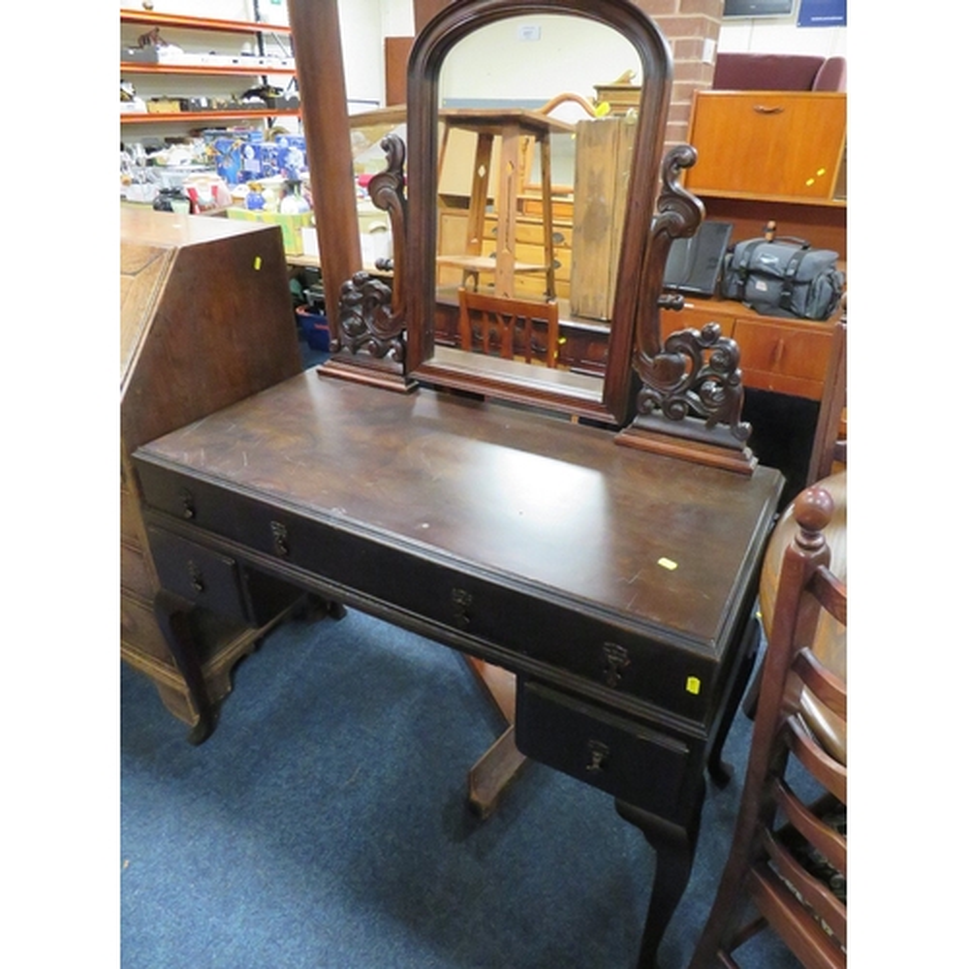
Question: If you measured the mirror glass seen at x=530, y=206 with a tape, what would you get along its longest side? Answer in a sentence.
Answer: At its longest, the mirror glass seen at x=530, y=206 measures roughly 0.66 m.

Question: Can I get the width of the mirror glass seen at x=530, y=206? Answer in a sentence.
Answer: The true width of the mirror glass seen at x=530, y=206 is 0.41 m.

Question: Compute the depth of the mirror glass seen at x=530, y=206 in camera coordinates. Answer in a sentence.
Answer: In this image, the depth of the mirror glass seen at x=530, y=206 is roughly 1.45 m.

